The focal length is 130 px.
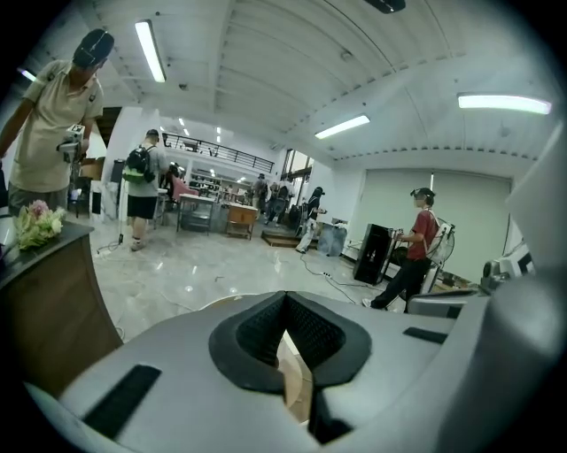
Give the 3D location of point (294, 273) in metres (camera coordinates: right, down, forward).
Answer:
(0.180, 0.749, 1.969)

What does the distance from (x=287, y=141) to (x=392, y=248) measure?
3.490m

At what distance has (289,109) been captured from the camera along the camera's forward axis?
6.955 ft

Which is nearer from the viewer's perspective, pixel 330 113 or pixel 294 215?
pixel 330 113

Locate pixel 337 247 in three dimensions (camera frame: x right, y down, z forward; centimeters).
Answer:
(141.1, 58.4, 331.4)

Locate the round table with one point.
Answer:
[297, 376]

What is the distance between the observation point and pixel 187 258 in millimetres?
1541

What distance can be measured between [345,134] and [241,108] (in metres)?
2.319

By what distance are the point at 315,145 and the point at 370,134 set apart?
5.142ft

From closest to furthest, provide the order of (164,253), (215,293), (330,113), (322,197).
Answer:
(215,293), (164,253), (330,113), (322,197)

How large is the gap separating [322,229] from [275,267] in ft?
6.573

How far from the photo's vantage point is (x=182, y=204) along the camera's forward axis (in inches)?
99.27

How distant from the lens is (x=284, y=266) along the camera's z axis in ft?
7.025

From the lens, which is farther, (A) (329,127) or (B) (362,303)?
(A) (329,127)

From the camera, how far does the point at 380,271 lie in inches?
80.33

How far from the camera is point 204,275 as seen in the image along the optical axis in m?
1.339

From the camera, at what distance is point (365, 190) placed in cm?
325.4

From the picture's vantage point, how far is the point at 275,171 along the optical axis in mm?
5446
